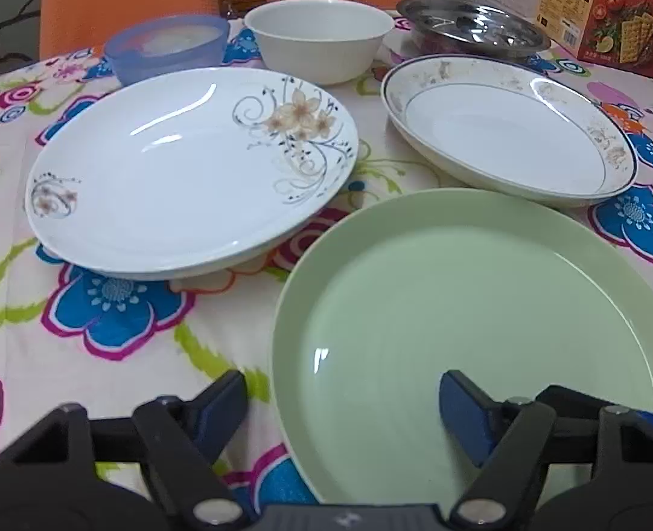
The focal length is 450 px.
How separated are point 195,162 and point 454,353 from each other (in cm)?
18.2

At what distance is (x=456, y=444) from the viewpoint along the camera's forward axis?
15.1 centimetres

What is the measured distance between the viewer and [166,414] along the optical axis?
0.311 feet

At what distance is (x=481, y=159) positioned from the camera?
10.65 inches

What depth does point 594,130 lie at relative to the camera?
0.919 feet

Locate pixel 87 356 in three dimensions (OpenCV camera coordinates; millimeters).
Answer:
(-102, 38, 169)

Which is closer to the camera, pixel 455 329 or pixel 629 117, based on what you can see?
pixel 455 329

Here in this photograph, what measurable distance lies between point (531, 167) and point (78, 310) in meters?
0.276

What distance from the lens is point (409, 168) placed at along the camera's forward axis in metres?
0.261

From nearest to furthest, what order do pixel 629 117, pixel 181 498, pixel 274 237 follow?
pixel 181 498 < pixel 274 237 < pixel 629 117

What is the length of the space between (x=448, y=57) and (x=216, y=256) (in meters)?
0.255

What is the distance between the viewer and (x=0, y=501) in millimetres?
51

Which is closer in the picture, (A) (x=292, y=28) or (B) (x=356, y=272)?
(B) (x=356, y=272)

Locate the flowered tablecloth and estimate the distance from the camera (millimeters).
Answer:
(6,305), 183 millimeters

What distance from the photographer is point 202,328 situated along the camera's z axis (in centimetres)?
18.2

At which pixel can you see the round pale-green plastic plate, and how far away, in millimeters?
(477, 328), 187 millimeters

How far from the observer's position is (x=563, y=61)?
42.7cm

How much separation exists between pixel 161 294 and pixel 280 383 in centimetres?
7.8

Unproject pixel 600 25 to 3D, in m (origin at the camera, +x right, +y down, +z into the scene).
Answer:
(0.316, -0.285, 0.400)
